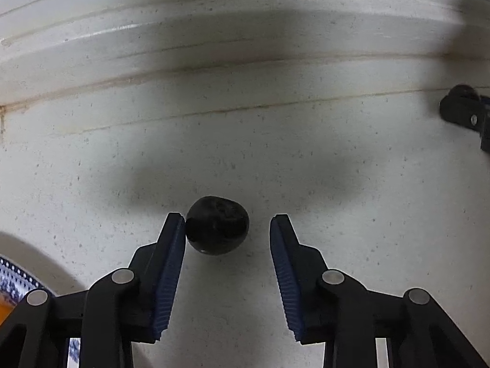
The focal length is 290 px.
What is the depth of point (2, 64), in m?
0.120
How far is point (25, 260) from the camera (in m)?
0.127
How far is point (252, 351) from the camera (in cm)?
12.1
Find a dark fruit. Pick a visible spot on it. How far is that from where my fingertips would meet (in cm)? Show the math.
Where the fingertips would meet: pixel (227, 223), depth ≈ 13.1 cm
Dark fruit: pixel (216, 223), depth ≈ 11.3 cm
Forward = object depth - fingertip depth = 11.3 - 13.1 = -1.8 cm
Right of the fingertips ≈ -0.4 cm
Down from the fingertips ≈ -0.5 cm
Distance = √(forward² + right² + down²) = √((-1.8)² + (-0.4)² + (-0.5)²) = 1.9 cm
